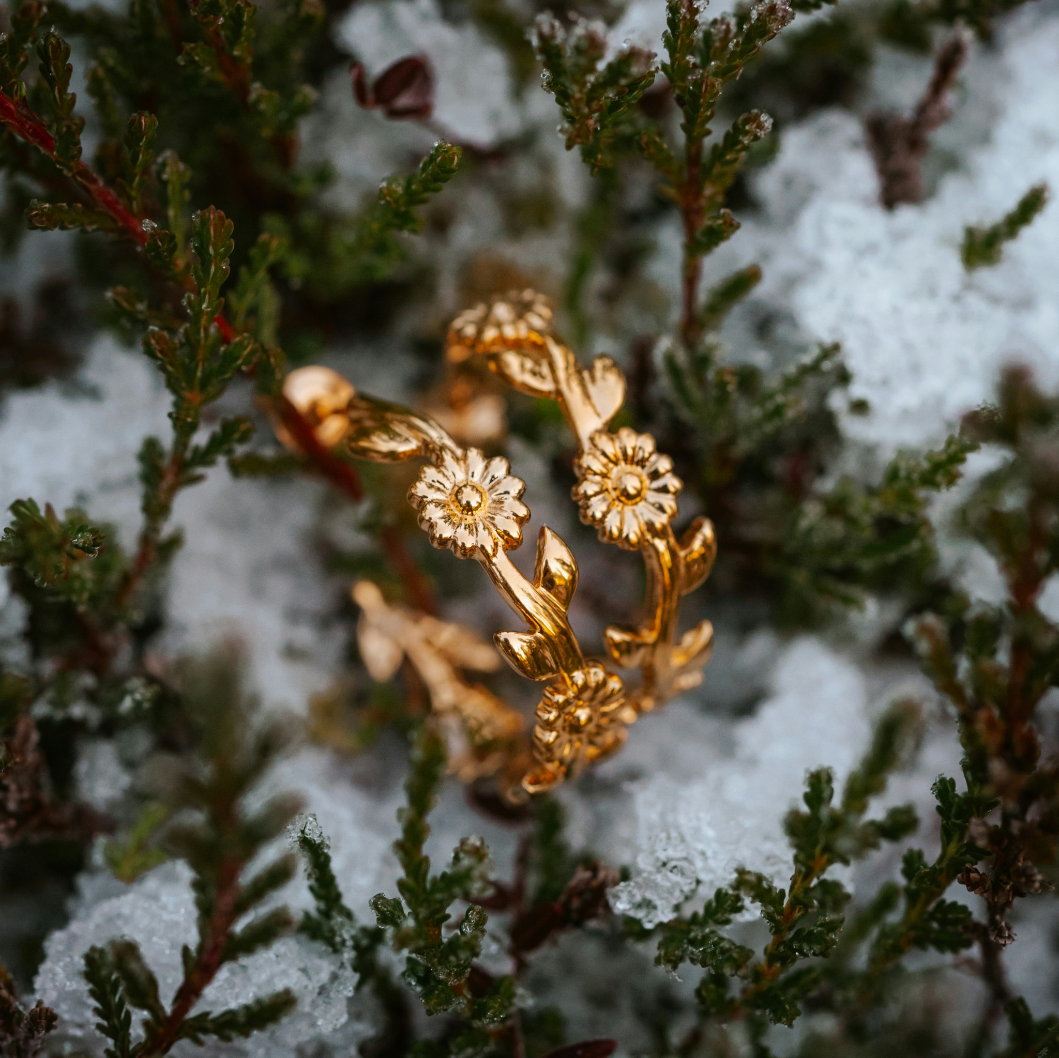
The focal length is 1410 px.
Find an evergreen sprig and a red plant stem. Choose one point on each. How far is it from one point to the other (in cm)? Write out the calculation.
Evergreen sprig: at (805, 895), depth ~ 6.7 cm
Red plant stem: at (691, 232), depth ~ 7.4 cm
Difference across the image ~ 3.3 cm
Depth difference = 7.4 - 6.7 = 0.7 cm
Distance = sqrt(difference across the image**2 + depth difference**2) = sqrt(3.3**2 + 0.7**2) = 3.4 cm
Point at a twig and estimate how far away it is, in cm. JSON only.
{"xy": [913, 129], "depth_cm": 8.3}
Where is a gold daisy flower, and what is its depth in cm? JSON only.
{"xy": [578, 724], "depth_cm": 7.1}
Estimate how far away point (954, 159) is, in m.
0.086
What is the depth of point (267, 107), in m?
0.075
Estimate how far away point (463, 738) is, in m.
0.081
